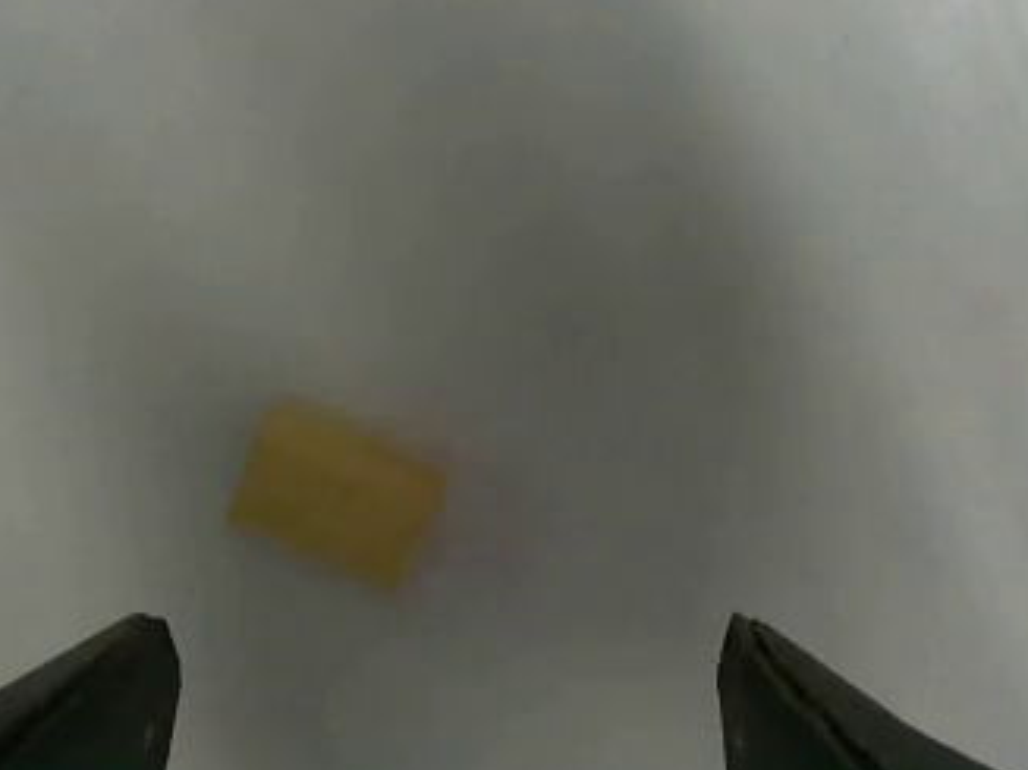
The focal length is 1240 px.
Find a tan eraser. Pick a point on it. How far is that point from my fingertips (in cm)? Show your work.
Where the fingertips would meet: at (445, 643), depth: about 14.9 cm
Tan eraser: at (331, 488), depth: about 20.2 cm
Forward = object depth - fingertip depth = 20.2 - 14.9 = 5.3 cm
Right of the fingertips: about -2.1 cm
Down from the fingertips: about -1.9 cm
Straight-line distance = sqrt(forward^2 + right^2 + down^2) = sqrt(5.3^2 + (-2.1)^2 + (-1.9)^2) = 6.0 cm
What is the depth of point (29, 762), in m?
0.104
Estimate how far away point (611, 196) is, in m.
0.186
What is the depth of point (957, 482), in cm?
19.7
